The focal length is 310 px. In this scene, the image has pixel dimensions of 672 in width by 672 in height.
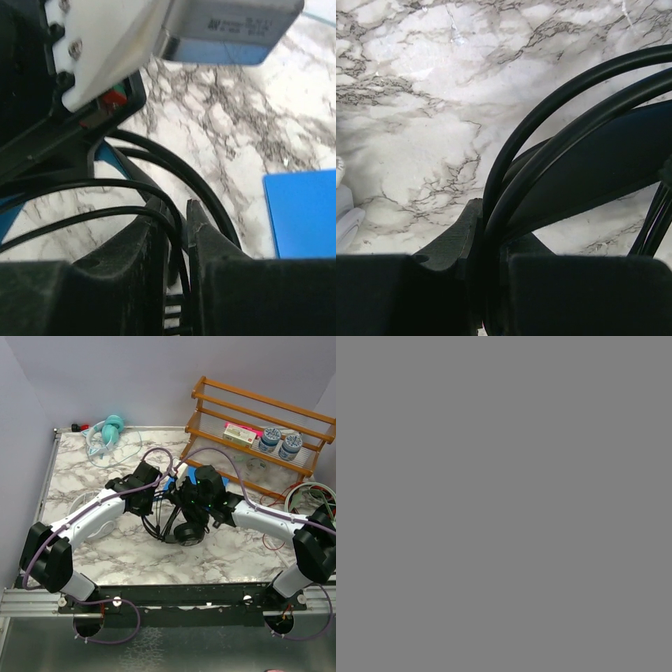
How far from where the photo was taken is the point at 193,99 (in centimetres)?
34.8

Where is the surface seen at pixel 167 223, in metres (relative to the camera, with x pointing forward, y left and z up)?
(0.123, 0.000, -0.022)

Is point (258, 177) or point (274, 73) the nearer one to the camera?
point (258, 177)

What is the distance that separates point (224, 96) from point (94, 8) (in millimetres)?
277

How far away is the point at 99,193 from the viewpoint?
0.318 metres

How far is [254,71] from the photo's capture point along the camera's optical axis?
0.358 meters

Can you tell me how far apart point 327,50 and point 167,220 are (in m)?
0.353

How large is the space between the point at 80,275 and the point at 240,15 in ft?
0.247

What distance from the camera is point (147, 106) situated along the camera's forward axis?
0.348m

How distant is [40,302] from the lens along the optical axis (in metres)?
0.035

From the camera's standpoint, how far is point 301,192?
0.304 metres

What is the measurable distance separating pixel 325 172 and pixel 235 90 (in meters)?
0.134

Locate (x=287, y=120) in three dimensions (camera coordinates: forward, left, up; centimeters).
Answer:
(33.5, -13.3, 5.3)

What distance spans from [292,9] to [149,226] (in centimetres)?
8.0

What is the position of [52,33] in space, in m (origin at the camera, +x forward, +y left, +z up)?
(0.099, 0.036, 0.042)

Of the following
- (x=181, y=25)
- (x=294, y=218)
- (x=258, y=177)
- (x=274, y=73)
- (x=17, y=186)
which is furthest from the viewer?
(x=274, y=73)

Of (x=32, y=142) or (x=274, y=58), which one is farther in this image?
(x=274, y=58)

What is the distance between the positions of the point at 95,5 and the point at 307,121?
30.3 centimetres

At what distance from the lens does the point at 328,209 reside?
295mm

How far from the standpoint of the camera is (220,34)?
86 millimetres

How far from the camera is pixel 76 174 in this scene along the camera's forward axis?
0.189 meters

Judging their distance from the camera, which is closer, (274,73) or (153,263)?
(153,263)

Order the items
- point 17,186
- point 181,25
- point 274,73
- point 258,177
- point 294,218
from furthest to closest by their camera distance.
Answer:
point 274,73
point 258,177
point 294,218
point 17,186
point 181,25
